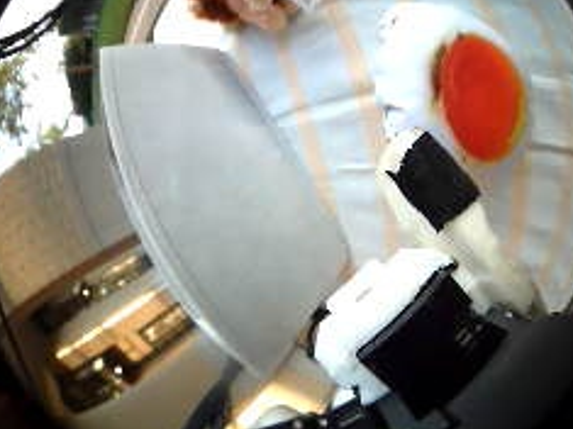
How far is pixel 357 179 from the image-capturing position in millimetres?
166

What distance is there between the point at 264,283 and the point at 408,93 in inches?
5.92

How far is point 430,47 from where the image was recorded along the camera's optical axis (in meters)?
0.045

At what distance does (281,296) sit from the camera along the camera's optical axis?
0.143 metres

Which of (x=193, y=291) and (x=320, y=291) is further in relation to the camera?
(x=320, y=291)

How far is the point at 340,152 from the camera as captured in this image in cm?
16.3

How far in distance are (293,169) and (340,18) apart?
15.4 cm

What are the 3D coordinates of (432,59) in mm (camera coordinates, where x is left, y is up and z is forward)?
(-66, 66, 48)

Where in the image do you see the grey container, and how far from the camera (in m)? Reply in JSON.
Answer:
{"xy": [213, 218], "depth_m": 0.125}

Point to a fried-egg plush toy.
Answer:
[469, 93]

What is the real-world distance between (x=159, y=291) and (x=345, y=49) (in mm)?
6177

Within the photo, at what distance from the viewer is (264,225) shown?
0.150 metres

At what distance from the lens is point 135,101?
99 millimetres

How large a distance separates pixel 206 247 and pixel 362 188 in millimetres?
142

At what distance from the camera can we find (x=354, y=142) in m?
0.150

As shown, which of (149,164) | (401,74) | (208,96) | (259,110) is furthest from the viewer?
(259,110)

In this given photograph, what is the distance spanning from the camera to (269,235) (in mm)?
151

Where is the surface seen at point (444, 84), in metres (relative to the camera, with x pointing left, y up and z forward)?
(-0.071, 0.055, 0.051)

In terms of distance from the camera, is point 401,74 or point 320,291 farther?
point 320,291
